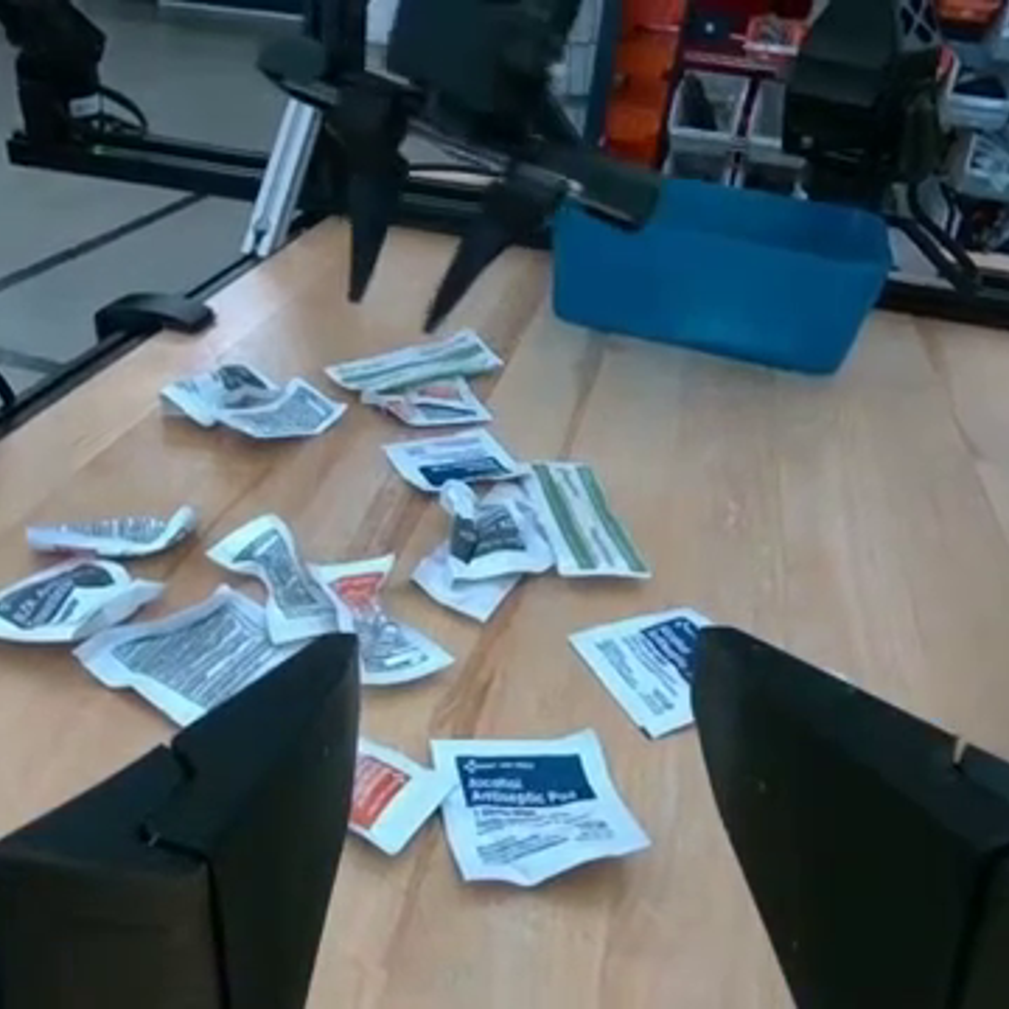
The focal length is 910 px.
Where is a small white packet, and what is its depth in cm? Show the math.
Position in the image: (539, 817)
Opposite edges: (443, 815), (624, 802)
Size in pixels = sqrt((624 - 443)**2 + (815 - 802)**2) = 181 px
True size ~ 5.1 cm
Depth = focal length * true size / size in pixels = 910 * 5.1 / 181 = 25.6 cm
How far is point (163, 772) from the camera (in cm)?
6.9
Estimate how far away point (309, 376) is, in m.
0.457
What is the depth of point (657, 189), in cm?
37.3
